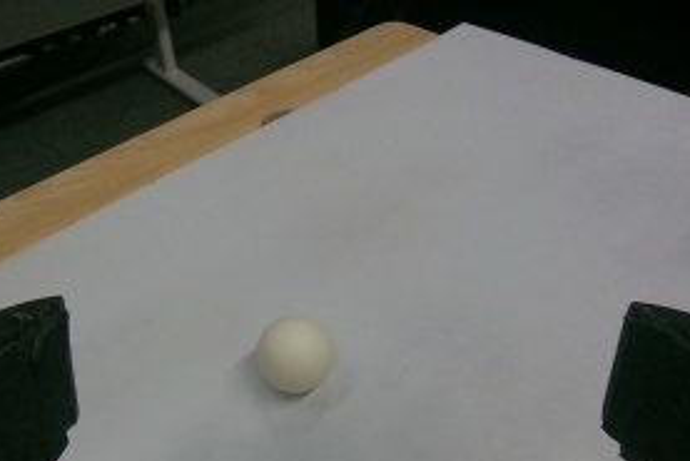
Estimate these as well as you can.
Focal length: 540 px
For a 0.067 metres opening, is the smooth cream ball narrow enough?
yep
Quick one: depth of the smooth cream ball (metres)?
about 0.266 metres
